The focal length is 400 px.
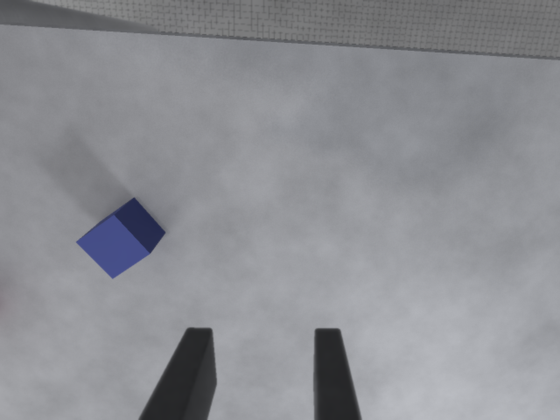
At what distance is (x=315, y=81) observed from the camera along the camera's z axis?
0.981ft

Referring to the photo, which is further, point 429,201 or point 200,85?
point 429,201

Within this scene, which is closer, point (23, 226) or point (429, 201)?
point (429, 201)

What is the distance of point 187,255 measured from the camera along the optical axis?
0.358 meters

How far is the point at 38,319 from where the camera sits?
15.29 inches

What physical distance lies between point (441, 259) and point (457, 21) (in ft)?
3.325

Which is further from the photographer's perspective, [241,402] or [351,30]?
[351,30]

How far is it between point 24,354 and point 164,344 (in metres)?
0.137

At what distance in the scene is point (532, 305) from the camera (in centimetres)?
36.4

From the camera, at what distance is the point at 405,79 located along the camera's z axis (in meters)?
0.295

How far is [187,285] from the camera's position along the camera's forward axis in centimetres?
36.9

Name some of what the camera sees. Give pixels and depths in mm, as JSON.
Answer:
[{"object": "cube", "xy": [122, 238], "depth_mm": 309}]

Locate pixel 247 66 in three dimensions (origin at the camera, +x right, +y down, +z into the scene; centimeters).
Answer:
(-2.4, -10.7, 29.7)

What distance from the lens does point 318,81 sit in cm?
29.9

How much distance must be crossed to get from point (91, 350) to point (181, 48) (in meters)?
0.297

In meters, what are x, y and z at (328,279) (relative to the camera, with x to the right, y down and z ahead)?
(0.045, 0.064, 0.361)

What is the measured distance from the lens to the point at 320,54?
0.292 m

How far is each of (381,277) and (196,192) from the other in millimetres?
182
